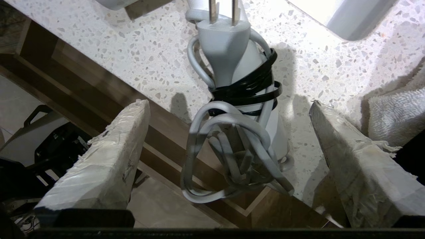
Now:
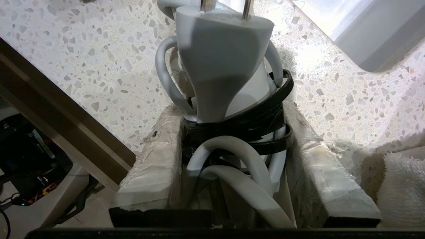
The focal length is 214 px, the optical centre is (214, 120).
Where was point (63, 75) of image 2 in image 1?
[134, 77]
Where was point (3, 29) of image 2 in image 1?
[92, 53]
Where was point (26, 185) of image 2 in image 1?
hidden
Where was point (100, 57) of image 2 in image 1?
[157, 61]
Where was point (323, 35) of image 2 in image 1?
[312, 19]
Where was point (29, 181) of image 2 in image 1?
hidden
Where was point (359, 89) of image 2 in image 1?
[344, 54]
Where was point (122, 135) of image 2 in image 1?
[178, 113]
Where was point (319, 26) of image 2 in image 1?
[308, 14]
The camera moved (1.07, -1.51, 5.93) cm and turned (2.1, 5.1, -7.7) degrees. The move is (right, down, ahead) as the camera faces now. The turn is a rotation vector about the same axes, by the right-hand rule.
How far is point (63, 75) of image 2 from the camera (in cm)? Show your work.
Same point in image 1: (134, 77)
Lens distortion: small
Without the rotation = (134, 77) rotated by (-2.1, -5.1, 7.7) degrees = (119, 72)
Parallax in x = 119 - 63 = 56 px
Pixels from centre = 119 - 214 = -95 px
Depth = (focal length * move right - pixels from centre * move ahead) / parallax = (214 * 1.07 - (-95) * 5.93) / 56 = (228.98 - (-563.35)) / 56 = 792.33 / 56 = 14.1 cm
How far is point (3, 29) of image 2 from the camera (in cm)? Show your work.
Same point in image 1: (92, 53)
Lens distortion: small
Without the rotation = (92, 53) rotated by (-2.1, -5.1, 7.7) degrees = (77, 40)
Parallax in x = 77 - 3 = 74 px
Pixels from centre = 77 - 214 = -137 px
Depth = (focal length * move right - pixels from centre * move ahead) / parallax = (214 * 1.07 - (-137) * 5.93) / 74 = (228.98 - (-812.41)) / 74 = 1041.39 / 74 = 14.1 cm
